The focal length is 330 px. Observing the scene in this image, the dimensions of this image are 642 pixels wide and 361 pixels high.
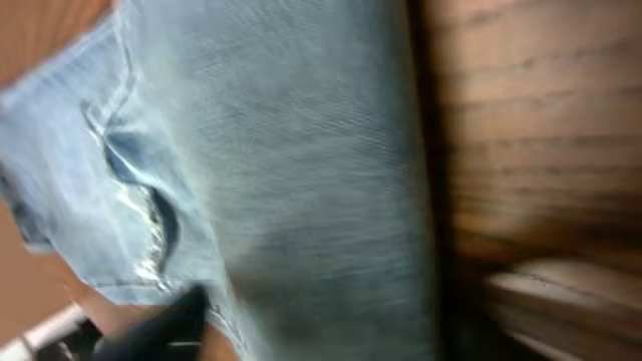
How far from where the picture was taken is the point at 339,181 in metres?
0.086

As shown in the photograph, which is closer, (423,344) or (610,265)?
(610,265)

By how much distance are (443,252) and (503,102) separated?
4.4cm

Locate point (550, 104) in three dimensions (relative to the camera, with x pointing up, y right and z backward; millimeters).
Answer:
(15, 47, -65)

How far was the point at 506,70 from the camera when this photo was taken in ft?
0.223

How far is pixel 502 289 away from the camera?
3.36 inches

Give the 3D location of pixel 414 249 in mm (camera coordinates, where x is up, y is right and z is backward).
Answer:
(-19, 26, -86)

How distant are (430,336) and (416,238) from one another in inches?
1.06

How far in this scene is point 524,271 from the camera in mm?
80

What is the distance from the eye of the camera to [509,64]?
67mm

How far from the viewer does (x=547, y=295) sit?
0.079 meters

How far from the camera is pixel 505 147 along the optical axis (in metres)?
0.073

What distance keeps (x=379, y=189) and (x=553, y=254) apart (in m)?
0.042

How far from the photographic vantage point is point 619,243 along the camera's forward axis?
0.066m

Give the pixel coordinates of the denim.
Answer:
[291,150]

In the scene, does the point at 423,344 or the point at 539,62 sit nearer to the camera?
the point at 539,62

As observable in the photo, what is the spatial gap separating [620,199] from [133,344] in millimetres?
99
